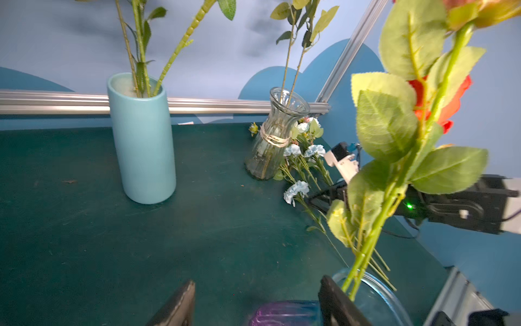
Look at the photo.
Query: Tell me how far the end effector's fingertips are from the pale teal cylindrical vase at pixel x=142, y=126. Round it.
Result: Measured at the fingertips, my distance to the pale teal cylindrical vase at pixel x=142, y=126 is 0.26 metres.
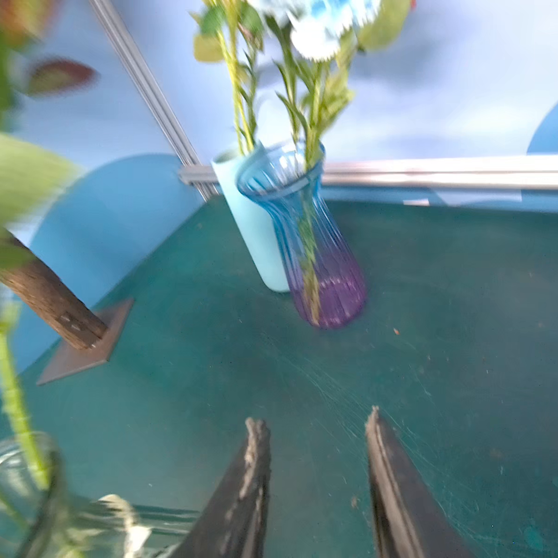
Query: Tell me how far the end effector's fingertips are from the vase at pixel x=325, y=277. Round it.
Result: Measured at the fingertips, my distance to the vase at pixel x=325, y=277 is 0.30 metres.
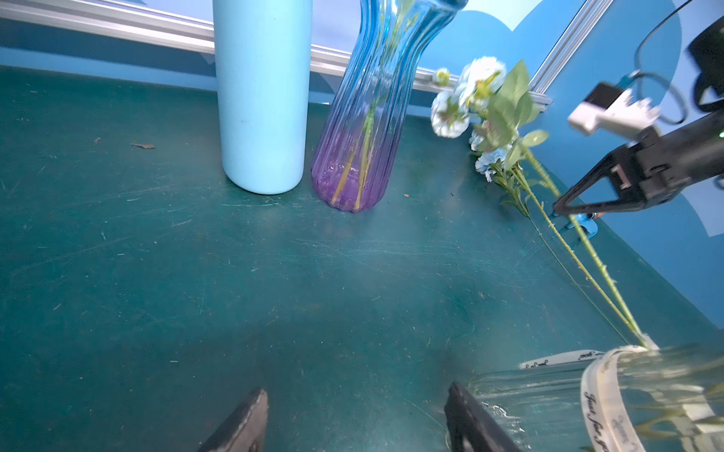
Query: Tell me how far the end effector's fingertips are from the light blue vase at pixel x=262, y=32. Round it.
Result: Measured at the fingertips, my distance to the light blue vase at pixel x=262, y=32 is 0.23 metres.
